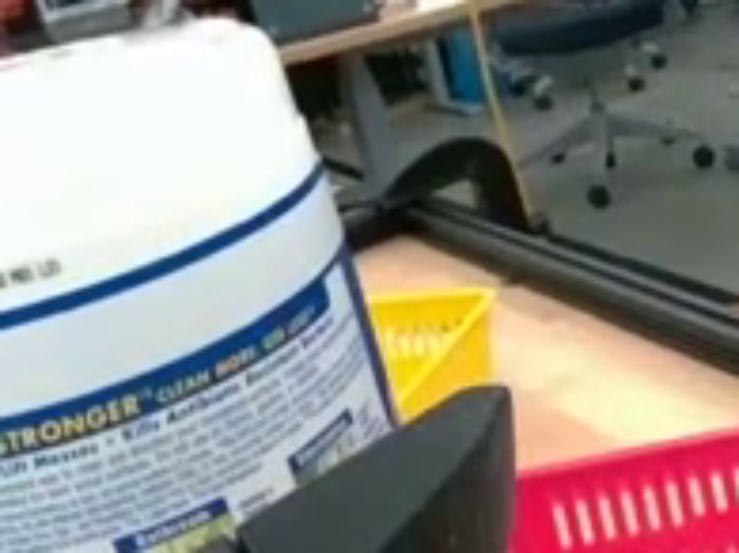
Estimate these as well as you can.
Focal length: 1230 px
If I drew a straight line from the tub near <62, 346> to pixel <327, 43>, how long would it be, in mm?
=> 2035 mm.
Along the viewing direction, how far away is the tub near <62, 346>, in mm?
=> 204 mm.
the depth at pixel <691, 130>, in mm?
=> 3576 mm.
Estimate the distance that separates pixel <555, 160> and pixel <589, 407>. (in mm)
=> 3265 mm.
